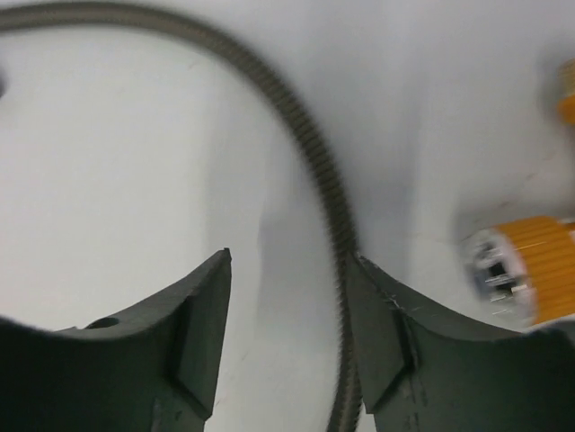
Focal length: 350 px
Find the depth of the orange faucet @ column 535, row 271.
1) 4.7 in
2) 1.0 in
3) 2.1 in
1
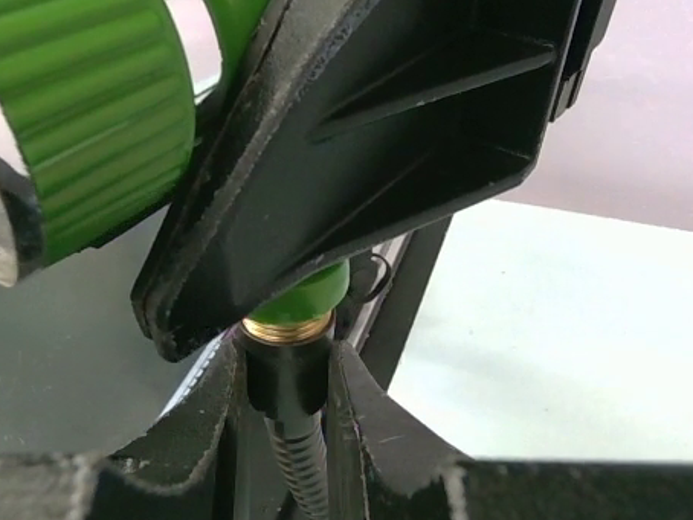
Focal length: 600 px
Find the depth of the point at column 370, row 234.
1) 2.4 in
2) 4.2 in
2
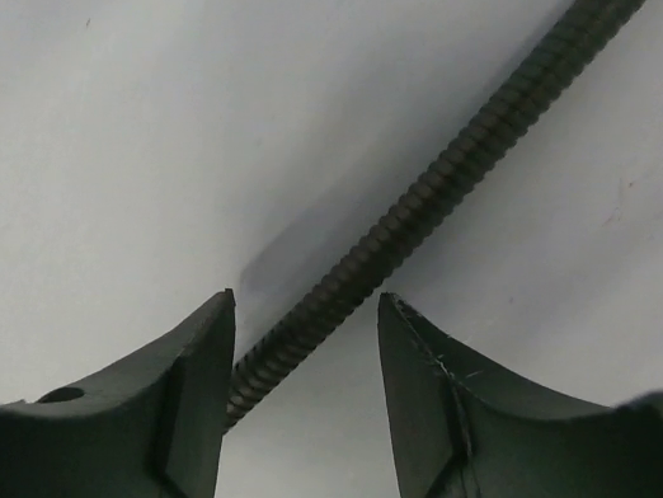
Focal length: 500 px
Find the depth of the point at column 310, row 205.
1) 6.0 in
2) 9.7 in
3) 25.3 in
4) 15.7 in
1
